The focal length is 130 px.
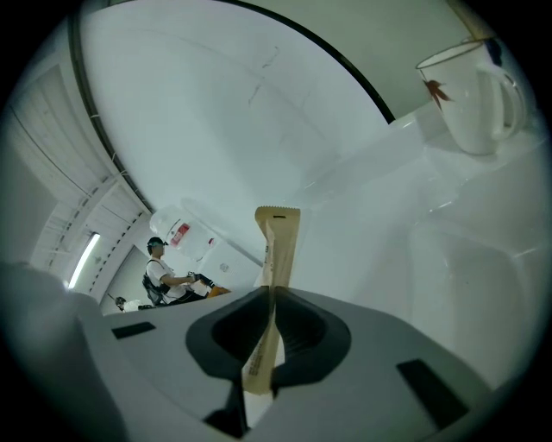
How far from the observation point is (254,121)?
216mm

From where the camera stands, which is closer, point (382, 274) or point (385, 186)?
point (382, 274)

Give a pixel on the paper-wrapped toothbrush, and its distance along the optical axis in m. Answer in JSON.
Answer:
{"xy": [279, 238], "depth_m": 0.114}

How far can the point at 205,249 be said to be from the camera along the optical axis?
0.87 metres

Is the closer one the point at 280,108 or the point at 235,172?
the point at 280,108

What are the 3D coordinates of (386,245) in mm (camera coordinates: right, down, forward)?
(113, 24, 106)

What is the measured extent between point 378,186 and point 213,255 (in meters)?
0.94

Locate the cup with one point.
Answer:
[470,94]

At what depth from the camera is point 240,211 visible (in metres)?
0.53

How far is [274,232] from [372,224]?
12.0 cm

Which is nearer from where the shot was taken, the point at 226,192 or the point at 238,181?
the point at 238,181

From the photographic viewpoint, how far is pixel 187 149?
36.0 cm

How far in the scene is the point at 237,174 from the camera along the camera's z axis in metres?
0.36

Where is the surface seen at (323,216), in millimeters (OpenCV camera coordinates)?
(90, -10, 229)

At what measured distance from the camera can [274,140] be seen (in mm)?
234

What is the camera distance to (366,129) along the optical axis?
0.15 meters

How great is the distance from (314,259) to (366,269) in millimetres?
79

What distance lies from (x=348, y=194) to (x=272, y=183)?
187 mm

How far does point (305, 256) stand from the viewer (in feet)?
0.66
